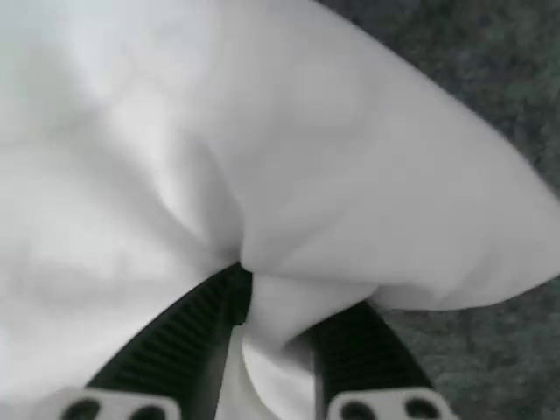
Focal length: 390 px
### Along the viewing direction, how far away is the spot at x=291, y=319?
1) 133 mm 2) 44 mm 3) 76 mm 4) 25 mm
1

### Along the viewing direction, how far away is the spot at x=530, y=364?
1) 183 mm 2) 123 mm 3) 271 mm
2

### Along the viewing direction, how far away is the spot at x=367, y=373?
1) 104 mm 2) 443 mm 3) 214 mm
1

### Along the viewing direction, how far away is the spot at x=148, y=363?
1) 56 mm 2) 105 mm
2

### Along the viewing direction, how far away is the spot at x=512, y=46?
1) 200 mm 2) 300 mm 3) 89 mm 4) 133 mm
3

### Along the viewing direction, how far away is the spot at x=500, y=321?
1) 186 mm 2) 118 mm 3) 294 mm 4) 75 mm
2

